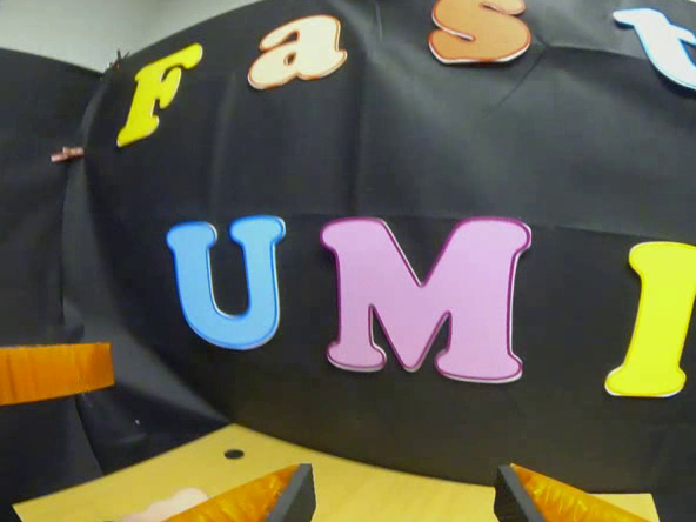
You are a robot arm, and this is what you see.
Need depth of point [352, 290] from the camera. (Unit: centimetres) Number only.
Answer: 66.4
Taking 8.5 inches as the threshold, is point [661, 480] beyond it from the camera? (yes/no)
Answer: Yes
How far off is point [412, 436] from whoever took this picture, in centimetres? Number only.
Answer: 66.9
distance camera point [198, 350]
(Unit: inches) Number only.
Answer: 33.3
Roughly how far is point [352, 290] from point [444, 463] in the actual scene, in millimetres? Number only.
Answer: 454
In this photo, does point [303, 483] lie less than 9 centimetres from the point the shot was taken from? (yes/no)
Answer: No
